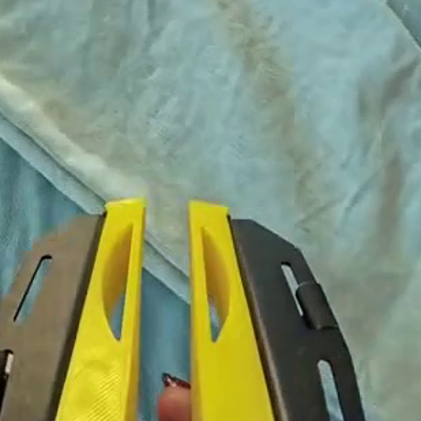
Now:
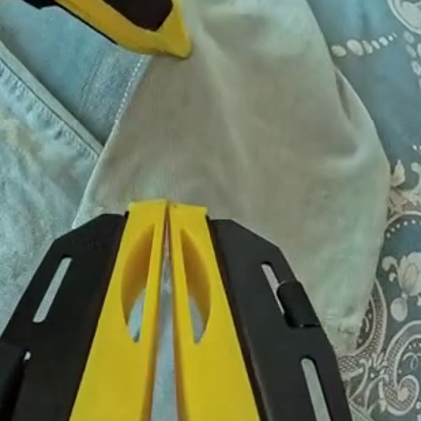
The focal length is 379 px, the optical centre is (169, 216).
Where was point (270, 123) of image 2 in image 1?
out of view
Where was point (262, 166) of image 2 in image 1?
out of view
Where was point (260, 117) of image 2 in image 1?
out of view
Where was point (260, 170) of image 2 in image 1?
out of view
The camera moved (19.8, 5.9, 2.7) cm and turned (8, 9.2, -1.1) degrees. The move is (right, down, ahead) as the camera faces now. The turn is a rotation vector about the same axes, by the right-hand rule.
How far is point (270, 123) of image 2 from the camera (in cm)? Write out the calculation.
In image 1: out of view, so can't triangulate
Depth by eye ≈ 36.3 cm
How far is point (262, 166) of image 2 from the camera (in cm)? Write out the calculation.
In image 1: out of view, so can't triangulate
Depth by eye ≈ 35.1 cm
